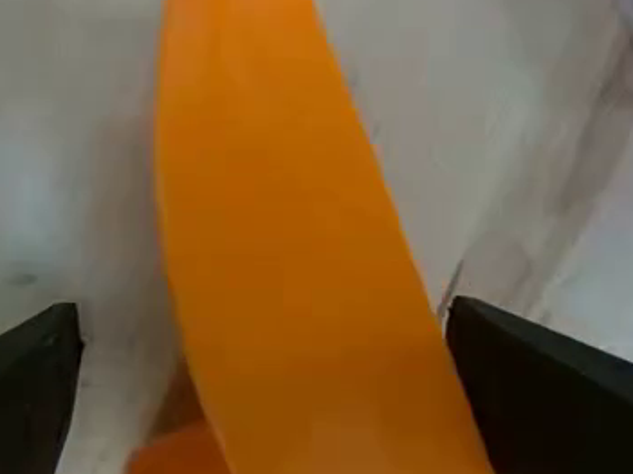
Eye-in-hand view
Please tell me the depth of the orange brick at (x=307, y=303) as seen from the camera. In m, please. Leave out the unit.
0.086

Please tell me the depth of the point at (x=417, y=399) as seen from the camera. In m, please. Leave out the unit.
0.091

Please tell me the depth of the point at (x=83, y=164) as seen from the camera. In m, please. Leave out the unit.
0.106

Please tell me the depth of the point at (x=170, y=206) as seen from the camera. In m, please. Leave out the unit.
0.083

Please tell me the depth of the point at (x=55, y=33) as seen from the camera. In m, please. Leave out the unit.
0.102

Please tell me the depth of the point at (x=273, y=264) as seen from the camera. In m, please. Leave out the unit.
0.085

